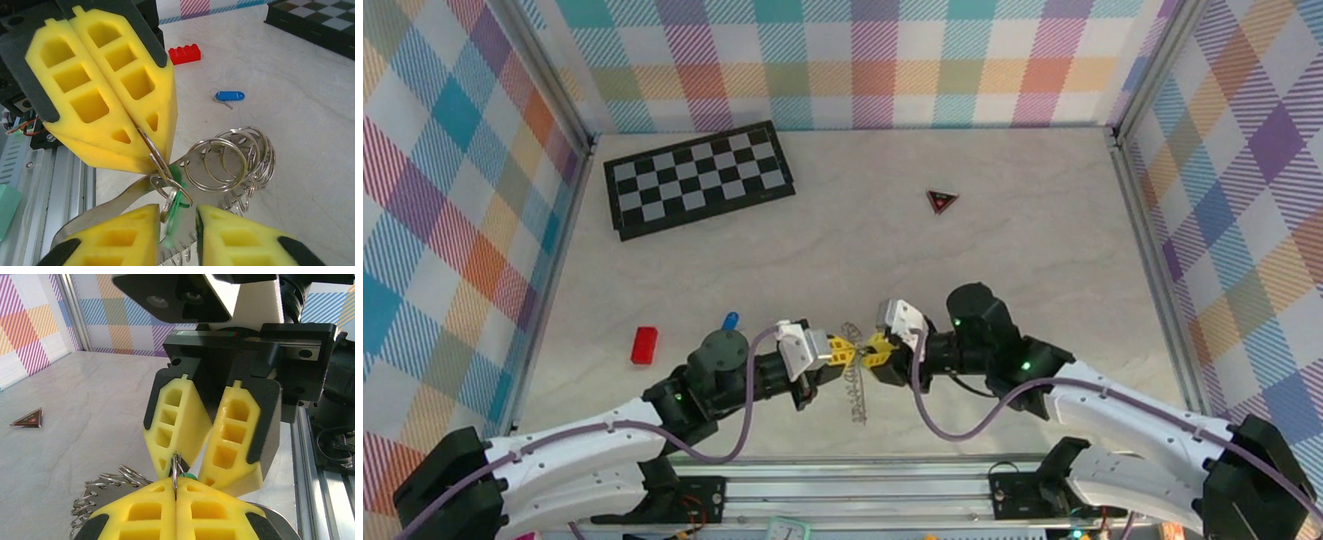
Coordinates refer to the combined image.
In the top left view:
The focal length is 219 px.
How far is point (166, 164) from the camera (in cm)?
7.6
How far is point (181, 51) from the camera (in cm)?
44.4
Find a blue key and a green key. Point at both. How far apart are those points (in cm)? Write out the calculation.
Blue key: pixel (228, 96), depth ≈ 36.9 cm
Green key: pixel (176, 204), depth ≈ 8.9 cm
Offset in the image plane ≈ 12.9 cm
Depth offset = 36.9 - 8.9 = 28.0 cm
Total distance = √(offset in the image plane² + depth offset²) = √(12.9² + 28.0²) = 30.8 cm
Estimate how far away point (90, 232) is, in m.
0.07
